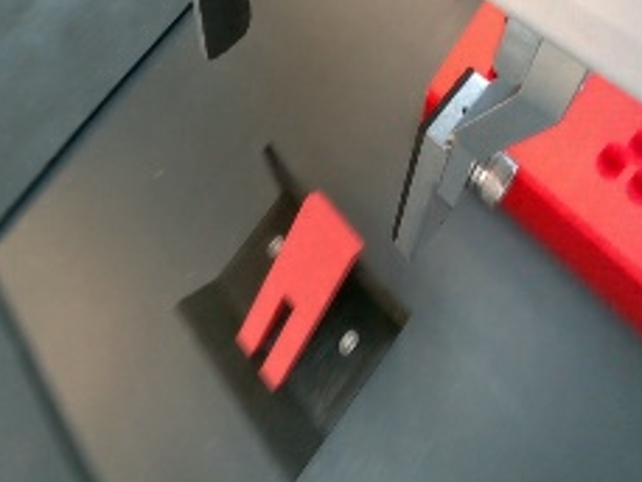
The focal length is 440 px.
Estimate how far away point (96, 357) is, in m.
0.35
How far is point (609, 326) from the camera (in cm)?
29.6
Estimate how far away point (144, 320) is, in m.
0.35
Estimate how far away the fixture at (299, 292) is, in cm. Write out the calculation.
Actual span ~ 4.4 cm
Opposite edges: (267, 274), (325, 308)
Span in the image = sqrt((325 - 267)**2 + (308 - 274)**2) = 67 px
Depth = focal length * actual span / span in the image = 440 * 4.4 / 67 = 28.9 cm
